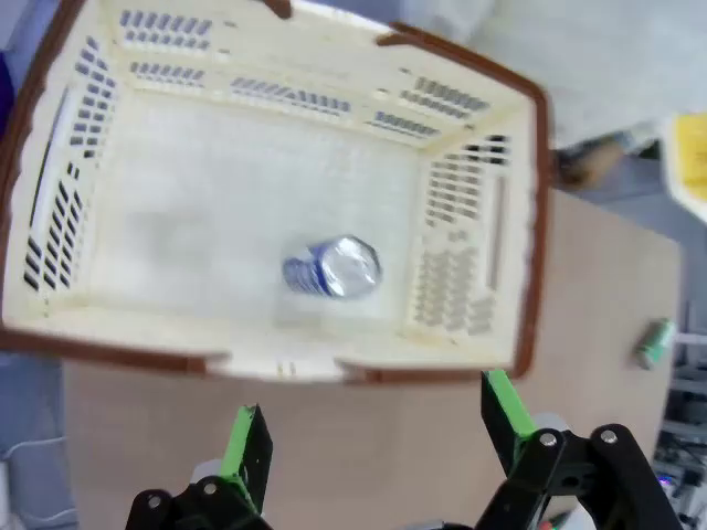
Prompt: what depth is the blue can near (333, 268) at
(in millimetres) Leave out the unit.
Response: 316

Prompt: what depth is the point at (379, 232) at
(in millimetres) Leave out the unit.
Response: 453

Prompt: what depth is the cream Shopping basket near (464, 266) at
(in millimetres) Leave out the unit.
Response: 384

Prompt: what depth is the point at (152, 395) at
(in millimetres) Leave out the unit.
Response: 374

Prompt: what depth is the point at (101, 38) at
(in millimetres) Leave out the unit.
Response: 217

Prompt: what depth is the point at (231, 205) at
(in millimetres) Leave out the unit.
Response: 390

